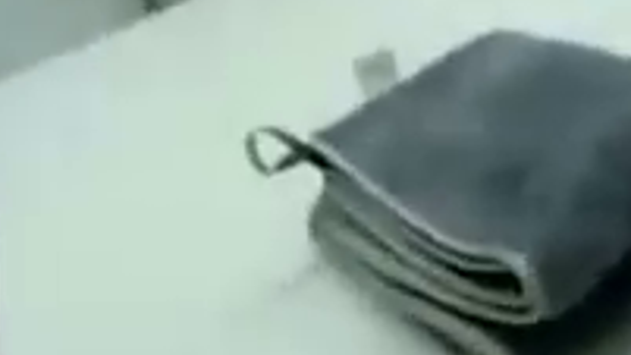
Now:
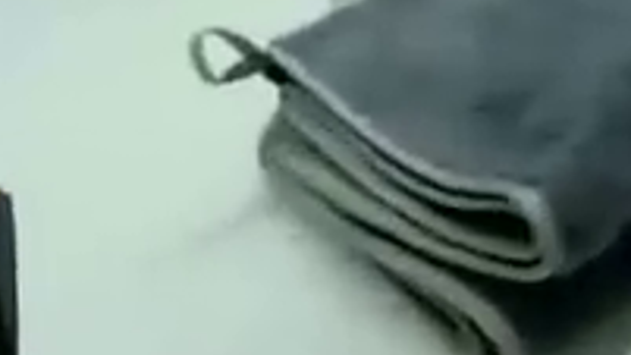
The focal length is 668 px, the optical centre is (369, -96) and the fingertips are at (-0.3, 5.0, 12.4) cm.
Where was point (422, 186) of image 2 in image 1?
[439, 251]
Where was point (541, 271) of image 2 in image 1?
[532, 316]
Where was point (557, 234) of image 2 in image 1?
[541, 287]
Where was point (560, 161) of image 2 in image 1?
[544, 230]
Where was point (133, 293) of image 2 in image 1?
[201, 351]
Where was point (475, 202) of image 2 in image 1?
[477, 265]
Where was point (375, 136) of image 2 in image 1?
[401, 211]
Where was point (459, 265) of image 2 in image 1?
[471, 313]
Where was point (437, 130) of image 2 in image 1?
[453, 202]
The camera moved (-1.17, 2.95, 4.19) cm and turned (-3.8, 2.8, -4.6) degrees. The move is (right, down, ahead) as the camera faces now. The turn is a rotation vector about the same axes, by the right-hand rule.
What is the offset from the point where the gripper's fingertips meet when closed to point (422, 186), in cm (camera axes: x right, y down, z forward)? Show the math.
Match in image 1: (439, 251)
Lens distortion: significant, but it mostly cancels in the depth
Corrected for the turn = (439, 251) rotated by (3.8, -2.8, 4.6) degrees = (379, 199)
Shift in x = 379 − 422 = -43 px
Pixels from centre = 379 − 369 = 10 px
Depth = (focal length × move right − pixels from centre × move ahead) / shift = (668 × (-1.17) − 10 × 4.19) / (-43) = (-781.56 − 41.9) / (-43) = -823.46 / (-43) = 19.2 cm
Right of the camera ≈ 1.6 cm
Down from the camera ≈ 8.7 cm
From the fingertips = (right, down, depth) − fingertips = (1.6, 8.7, 19.2) − (-0.3, 5.0, 12.4) = (1.9, 3.7, 6.8) cm
Between the fingers? no
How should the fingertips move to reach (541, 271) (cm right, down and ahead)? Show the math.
Match in image 1: (532, 316)
Lens distortion: significant, but it mostly cancels in the depth
Corrected for the turn = (532, 316) rotated by (3.8, -2.8, 4.6) degrees = (462, 264)
Shift in x = 462 − 541 = -79 px
Pixels from centre = 462 − 369 = 93 px
Depth = (focal length × move right − pixels from centre × move ahead) / shift = (668 × (-1.17) − 93 × 4.19) / (-79) = (-781.56 − 389.67) / (-79) = -1171.23 / (-79) = 14.8 cm
Right of the camera ≈ 4.4 cm
Down from the camera ≈ 9.4 cm
From the fingertips = (right, down, depth) − fingertips = (4.4, 9.4, 14.8) − (-0.3, 5.0, 12.4) = (4.7, 4.4, 2.4) cm
Between the fingers? no
